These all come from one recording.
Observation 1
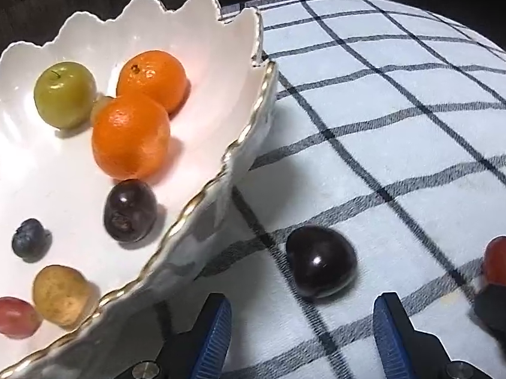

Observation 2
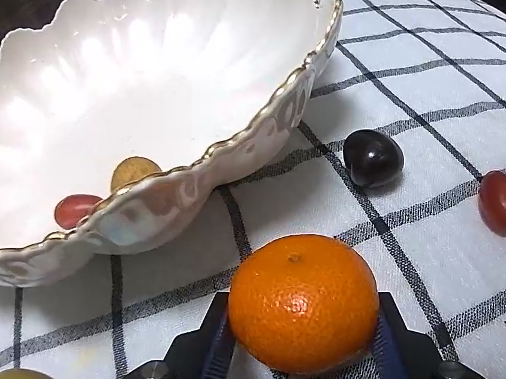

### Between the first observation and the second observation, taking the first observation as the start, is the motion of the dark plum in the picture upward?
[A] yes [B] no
A

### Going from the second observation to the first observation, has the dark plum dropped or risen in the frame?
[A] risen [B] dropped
B

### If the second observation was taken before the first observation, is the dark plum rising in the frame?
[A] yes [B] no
B

